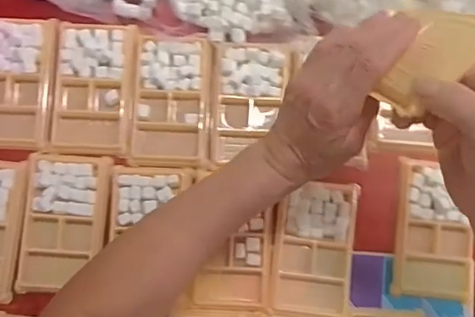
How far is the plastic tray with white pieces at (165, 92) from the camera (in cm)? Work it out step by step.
Edge pixels: (172, 37), (166, 165)
Physical size ≈ 13.3 cm
Size in the image = √((172 − 166)² + (165 − 37)²) = 128 px
Focal length ≈ 480 px
Distance from the camera = focal length × physical size / size in the image = 480 × 13.3 / 128 = 49.9 cm
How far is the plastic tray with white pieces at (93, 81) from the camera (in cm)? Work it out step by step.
Edge pixels: (99, 25), (87, 154)
Physical size ≈ 13.3 cm
Size in the image = √((99 − 87)² + (154 − 25)²) = 130 px
Distance from the camera = focal length × physical size / size in the image = 480 × 13.3 / 130 = 49.1 cm
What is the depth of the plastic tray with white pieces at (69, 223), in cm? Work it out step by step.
Edge pixels: (72, 156), (56, 292)
Physical size ≈ 13.6 cm
Size in the image = √((72 − 56)² + (292 − 156)²) = 137 px
Distance from the camera = focal length × physical size / size in the image = 480 × 13.6 / 137 = 47.6 cm
